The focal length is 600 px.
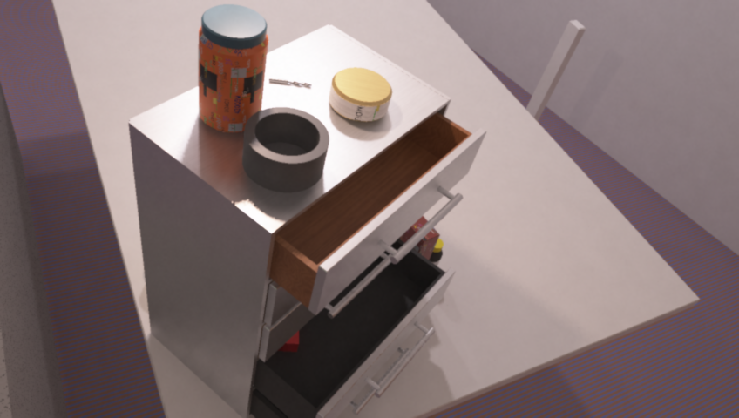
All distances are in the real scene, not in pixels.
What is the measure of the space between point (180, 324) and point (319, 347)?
228 mm

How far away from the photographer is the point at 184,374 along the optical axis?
104.6cm

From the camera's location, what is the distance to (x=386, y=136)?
2.671 ft

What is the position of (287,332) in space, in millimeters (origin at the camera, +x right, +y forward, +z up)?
(-119, 875, -179)

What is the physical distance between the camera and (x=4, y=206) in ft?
4.45

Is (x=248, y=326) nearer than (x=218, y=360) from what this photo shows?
Yes

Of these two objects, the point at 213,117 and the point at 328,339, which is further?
the point at 328,339

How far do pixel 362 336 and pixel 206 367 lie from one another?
26.3cm

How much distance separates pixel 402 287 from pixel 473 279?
0.26 meters

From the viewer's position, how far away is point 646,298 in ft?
4.58

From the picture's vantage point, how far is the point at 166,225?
81.2 cm

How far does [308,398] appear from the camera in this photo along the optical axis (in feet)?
3.12

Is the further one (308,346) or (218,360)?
(308,346)

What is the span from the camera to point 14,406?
87.6 cm

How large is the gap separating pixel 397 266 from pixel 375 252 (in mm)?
391

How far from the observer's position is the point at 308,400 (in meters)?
0.95

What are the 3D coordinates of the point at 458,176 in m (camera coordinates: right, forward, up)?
(0.134, 0.905, 0.049)
